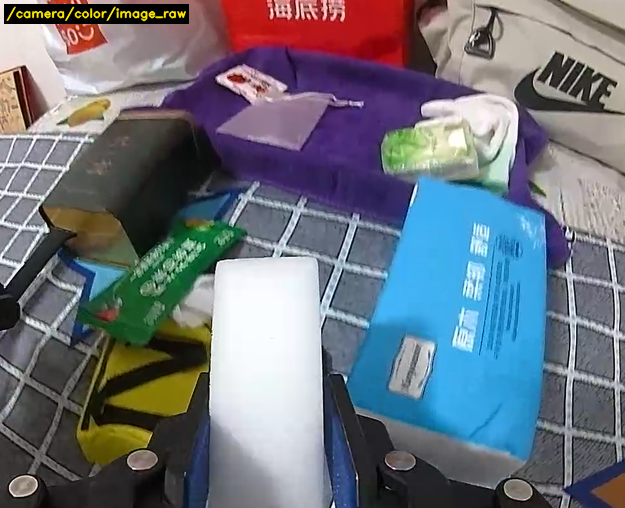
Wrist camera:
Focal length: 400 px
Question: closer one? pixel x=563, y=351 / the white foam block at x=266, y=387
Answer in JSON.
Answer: {"value": "white foam block at x=266, y=387"}

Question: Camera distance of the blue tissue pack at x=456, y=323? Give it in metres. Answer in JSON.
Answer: {"value_m": 0.166}

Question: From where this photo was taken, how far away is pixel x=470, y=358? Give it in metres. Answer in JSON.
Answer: {"value_m": 0.155}

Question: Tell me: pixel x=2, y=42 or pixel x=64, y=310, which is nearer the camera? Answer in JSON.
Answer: {"value": "pixel x=64, y=310"}

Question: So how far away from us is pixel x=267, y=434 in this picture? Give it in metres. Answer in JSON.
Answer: {"value_m": 0.085}

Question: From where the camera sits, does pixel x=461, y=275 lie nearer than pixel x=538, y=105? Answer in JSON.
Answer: {"value": true}

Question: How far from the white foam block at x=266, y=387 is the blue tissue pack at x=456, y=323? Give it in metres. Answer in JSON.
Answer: {"value_m": 0.107}

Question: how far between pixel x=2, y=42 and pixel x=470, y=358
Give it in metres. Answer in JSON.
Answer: {"value_m": 1.021}

